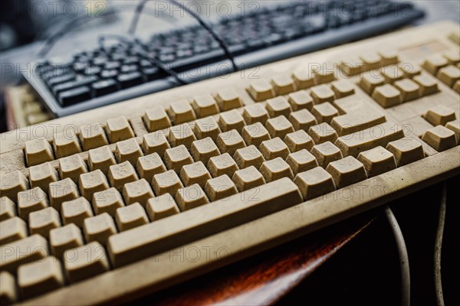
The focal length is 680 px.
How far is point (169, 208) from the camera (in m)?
0.505
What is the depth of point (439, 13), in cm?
80.7
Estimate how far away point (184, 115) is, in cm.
58.1
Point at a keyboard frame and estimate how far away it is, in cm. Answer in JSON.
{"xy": [241, 62], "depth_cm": 68.2}
